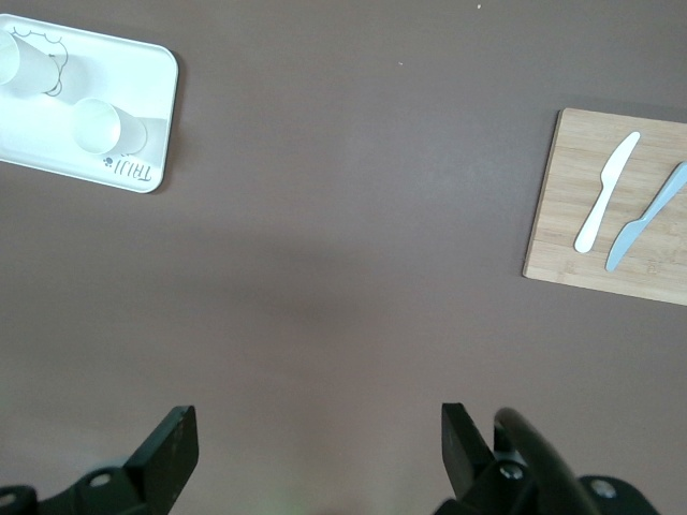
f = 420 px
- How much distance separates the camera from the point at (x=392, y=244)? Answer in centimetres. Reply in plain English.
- Looks like 62.5 centimeters.
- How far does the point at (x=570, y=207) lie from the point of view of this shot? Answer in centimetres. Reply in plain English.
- Approximately 57.6 centimeters.
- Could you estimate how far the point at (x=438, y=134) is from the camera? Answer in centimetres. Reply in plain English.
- About 59.6 centimeters.
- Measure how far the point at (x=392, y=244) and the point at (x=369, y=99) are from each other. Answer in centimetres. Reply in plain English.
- Roughly 21.4 centimeters.
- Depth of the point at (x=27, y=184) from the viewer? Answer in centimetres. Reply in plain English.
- Roughly 67.7 centimeters from the viewpoint.
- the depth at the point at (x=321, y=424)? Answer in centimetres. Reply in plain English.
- Somewhere near 67.7 centimeters.
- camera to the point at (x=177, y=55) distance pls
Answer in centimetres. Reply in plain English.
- It's roughly 62.0 centimeters from the lens.
